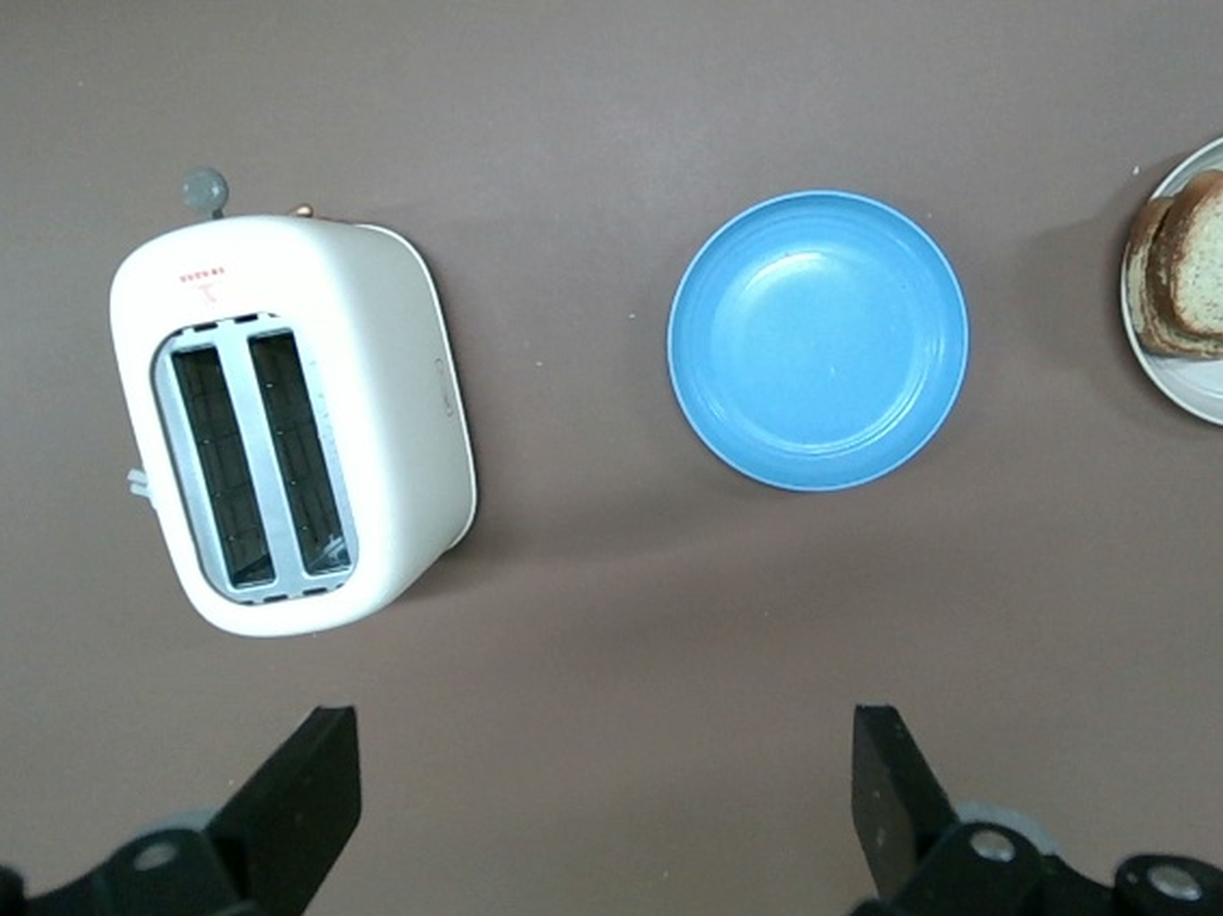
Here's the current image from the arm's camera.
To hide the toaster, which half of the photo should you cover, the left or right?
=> Left.
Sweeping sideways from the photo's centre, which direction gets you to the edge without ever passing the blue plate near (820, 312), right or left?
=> Left.
